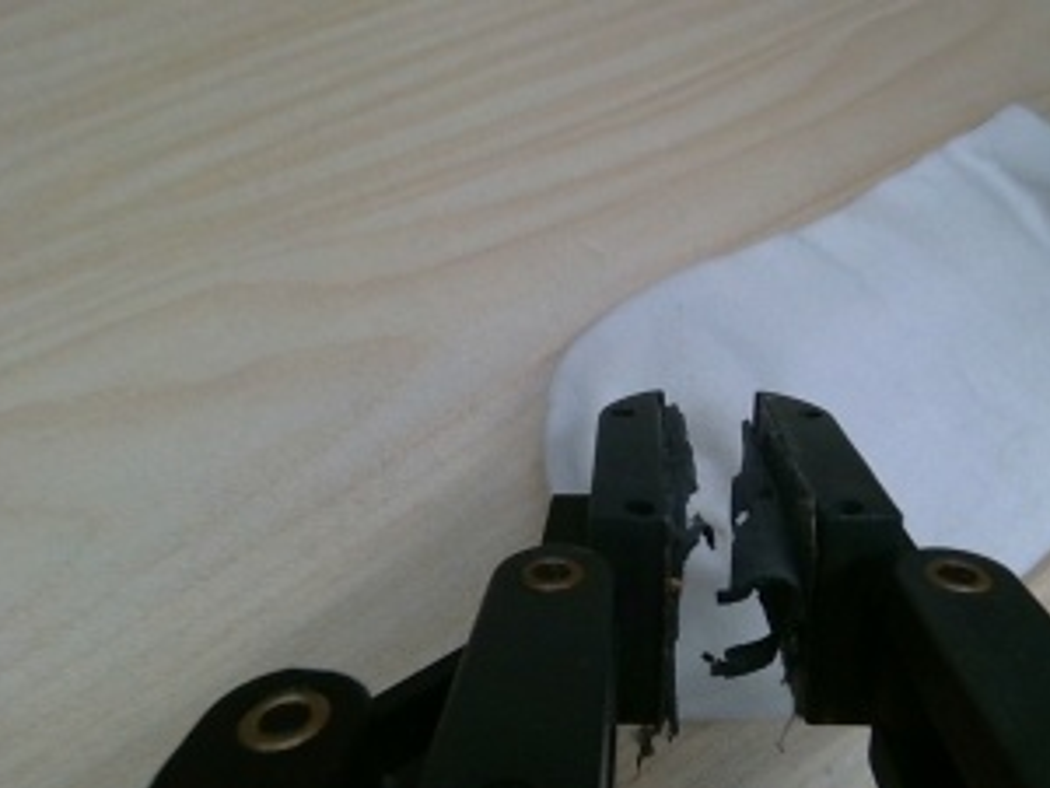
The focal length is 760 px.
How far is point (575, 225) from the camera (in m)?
0.156
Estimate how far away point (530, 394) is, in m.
0.137
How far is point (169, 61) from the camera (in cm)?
15.5
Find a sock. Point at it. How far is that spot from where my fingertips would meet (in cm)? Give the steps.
Where the fingertips would meet: pixel (713, 464), depth ≈ 11.2 cm
Sock: pixel (985, 330), depth ≈ 16.3 cm
Forward = object depth - fingertip depth = 16.3 - 11.2 = 5.1 cm
Right of the fingertips ≈ 6.4 cm
Down from the fingertips ≈ -2.6 cm
Straight-line distance = √(forward² + right² + down²) = √(5.1² + 6.4² + (-2.6)²) = 8.6 cm
